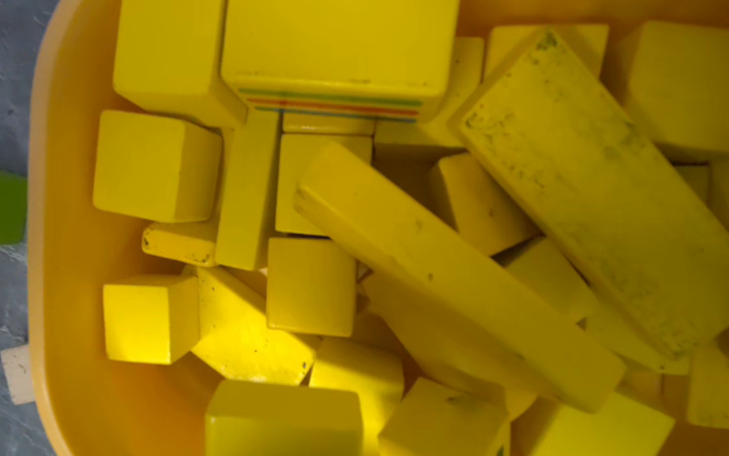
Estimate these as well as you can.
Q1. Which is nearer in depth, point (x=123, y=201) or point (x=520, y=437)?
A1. Point (x=123, y=201)

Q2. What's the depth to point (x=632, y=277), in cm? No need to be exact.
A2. 14 centimeters

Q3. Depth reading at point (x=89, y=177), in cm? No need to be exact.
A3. 13 centimeters

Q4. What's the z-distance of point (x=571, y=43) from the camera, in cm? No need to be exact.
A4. 14 centimeters

